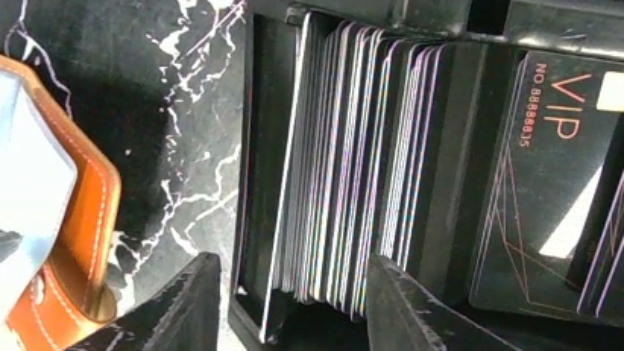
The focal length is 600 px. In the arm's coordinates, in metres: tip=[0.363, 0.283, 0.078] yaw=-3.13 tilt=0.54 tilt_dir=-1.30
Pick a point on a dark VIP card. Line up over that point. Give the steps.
Dark VIP card: pixel (571, 119)
Where the gripper would land: (310, 228)
Gap right in the picture ≈ 0.074 m
Gap up in the picture ≈ 0.030 m
Picture right, in the arm's axes = (cos(yaw), sin(yaw)) = (cos(-3.13), sin(-3.13)) = (-1.000, -0.012)
Picture up, in the arm's axes = (-sin(yaw), cos(yaw)) = (0.012, -1.000)
Move = gap right * picture right + gap up * picture up = 0.074 * (-1.000, -0.012) + 0.030 * (0.012, -1.000) = (-0.074, -0.031) m
Target = tip + move = (0.363, 0.283) + (-0.074, -0.031) = (0.289, 0.252) m
Distance to move = sqrt((-0.074)^2 + (-0.031)^2) = 0.080 m
Lined up before moving (within 0.02 m)? 0.080 >= 0.02, so no
